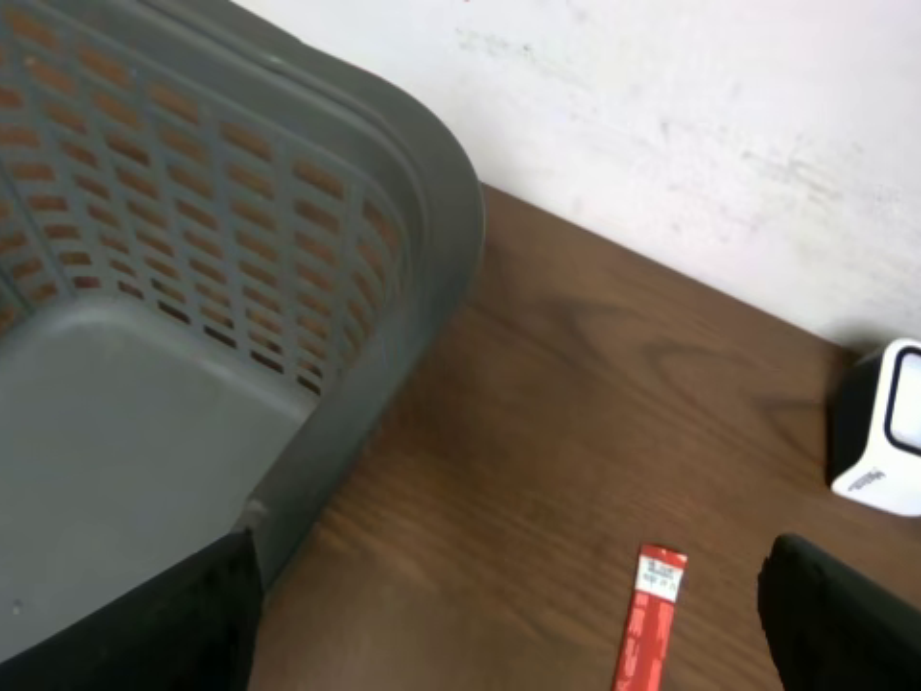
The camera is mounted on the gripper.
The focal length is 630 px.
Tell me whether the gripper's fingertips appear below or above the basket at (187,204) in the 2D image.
The gripper's fingertips appear below the basket at (187,204) in the 2D image.
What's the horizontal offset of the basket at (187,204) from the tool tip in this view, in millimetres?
About 168 millimetres left, I think.
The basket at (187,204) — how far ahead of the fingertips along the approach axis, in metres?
Around 0.251 metres to go.
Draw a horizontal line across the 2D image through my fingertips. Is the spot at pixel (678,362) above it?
Yes.
